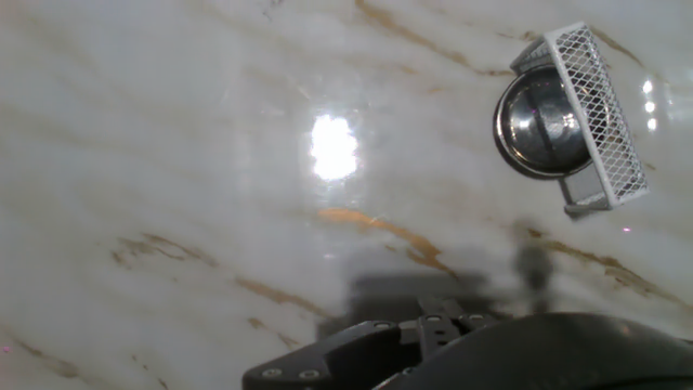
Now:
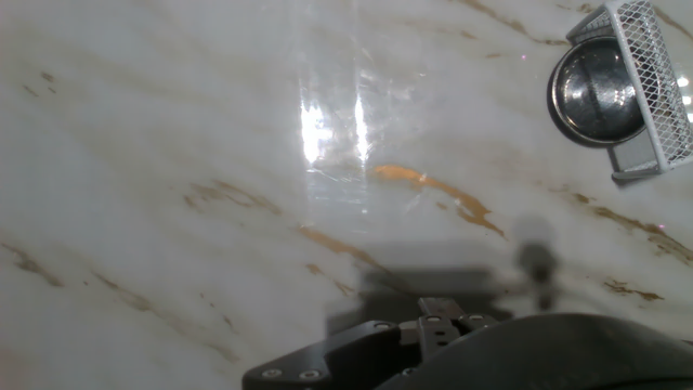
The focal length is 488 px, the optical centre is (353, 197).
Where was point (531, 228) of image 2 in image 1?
[484, 267]
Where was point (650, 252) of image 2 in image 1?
[608, 286]
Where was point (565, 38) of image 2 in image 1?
[509, 68]
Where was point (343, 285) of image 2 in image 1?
[288, 338]
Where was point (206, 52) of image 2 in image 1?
[131, 96]
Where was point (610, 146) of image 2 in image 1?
[561, 178]
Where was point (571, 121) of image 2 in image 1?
[518, 154]
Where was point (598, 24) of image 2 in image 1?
[542, 52]
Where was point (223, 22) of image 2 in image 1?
[148, 63]
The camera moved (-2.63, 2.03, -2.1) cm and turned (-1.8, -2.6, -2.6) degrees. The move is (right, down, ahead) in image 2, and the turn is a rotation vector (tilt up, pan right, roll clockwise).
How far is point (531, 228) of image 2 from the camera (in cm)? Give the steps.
Same point in image 1: (484, 267)
Lens distortion: small
Corrected for the turn = (484, 267) rotated by (1.8, 2.6, 2.6) degrees = (504, 259)
Shift in y = 259 - 228 = 31 px
Pixels from centre = 259 - 197 = 62 px
Depth = (focal length * move down - pixels from centre * move ahead) / shift = (488 * 2.03 - 62 * (-2.1)) / 31 = (990.64 - (-130.2)) / 31 = 1120.84 / 31 = 36.2 cm
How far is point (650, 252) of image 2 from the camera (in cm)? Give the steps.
Same point in image 1: (608, 286)
Lens distortion: small
Corrected for the turn = (608, 286) rotated by (1.8, 2.6, 2.6) degrees = (631, 284)
Shift in y = 284 - 252 = 32 px
Pixels from centre = 284 - 197 = 87 px
Depth = (focal length * move down - pixels from centre * move ahead) / shift = (488 * 2.03 - 87 * (-2.1)) / 32 = (990.64 - (-182.7)) / 32 = 1173.34 / 32 = 36.7 cm
